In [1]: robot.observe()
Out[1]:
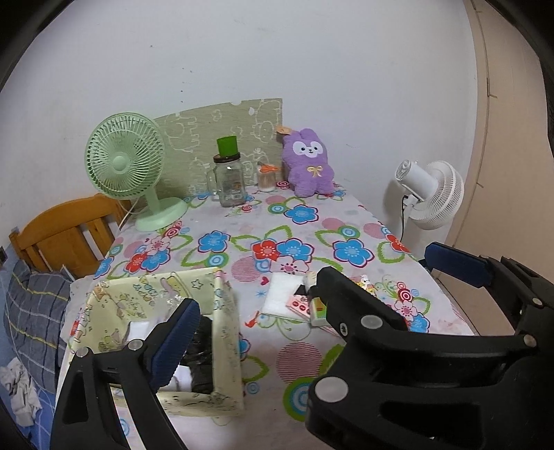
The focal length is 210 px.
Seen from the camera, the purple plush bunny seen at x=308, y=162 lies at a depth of 22.0 inches.
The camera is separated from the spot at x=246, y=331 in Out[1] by 10.7 inches.
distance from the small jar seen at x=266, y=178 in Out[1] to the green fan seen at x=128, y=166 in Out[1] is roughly 15.1 inches
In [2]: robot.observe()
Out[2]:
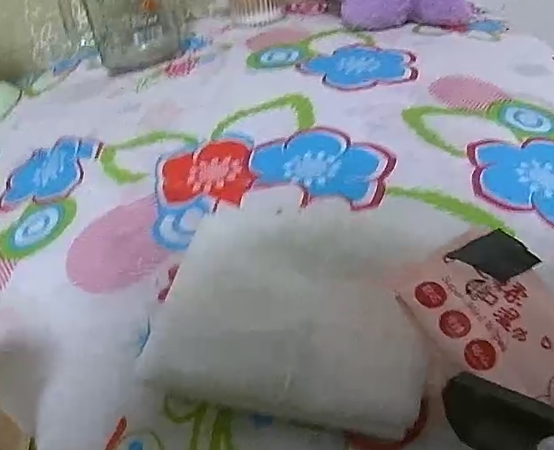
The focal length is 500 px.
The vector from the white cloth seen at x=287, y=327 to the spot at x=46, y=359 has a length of 4.0 inches.
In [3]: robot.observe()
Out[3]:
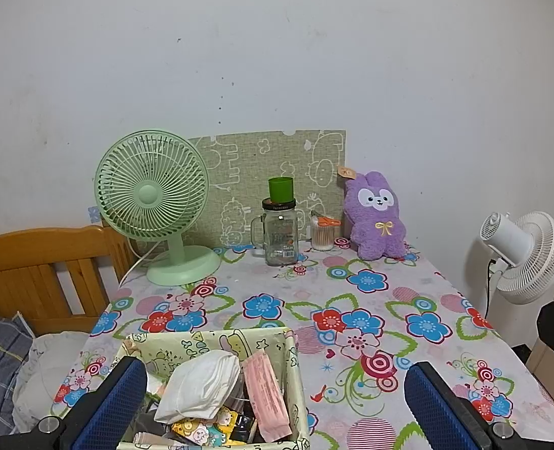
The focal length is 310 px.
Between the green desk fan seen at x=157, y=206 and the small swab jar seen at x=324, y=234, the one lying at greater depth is the small swab jar.
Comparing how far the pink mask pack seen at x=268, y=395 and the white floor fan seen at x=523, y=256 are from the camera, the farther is the white floor fan.
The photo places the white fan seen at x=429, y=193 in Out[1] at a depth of 24.3 inches.
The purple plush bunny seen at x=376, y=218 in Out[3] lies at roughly 26.7 inches from the camera.
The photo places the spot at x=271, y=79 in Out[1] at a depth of 19.6 inches.
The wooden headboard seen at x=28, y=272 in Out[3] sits 28.5 inches from the camera.
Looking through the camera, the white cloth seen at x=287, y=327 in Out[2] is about 5.5 inches away.
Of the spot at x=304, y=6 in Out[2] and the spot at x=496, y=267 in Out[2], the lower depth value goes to the spot at x=496, y=267 in Out[2].
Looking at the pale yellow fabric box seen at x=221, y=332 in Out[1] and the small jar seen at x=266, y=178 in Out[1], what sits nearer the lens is the pale yellow fabric box.
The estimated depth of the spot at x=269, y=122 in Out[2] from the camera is 11.3 inches.
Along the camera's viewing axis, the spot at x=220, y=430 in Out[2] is 5.5 inches out.
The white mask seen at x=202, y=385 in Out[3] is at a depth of 9.8 inches.
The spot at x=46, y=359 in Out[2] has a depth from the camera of 6.9 inches.
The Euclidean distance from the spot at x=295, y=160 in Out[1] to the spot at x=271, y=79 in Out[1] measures 10.7 inches.
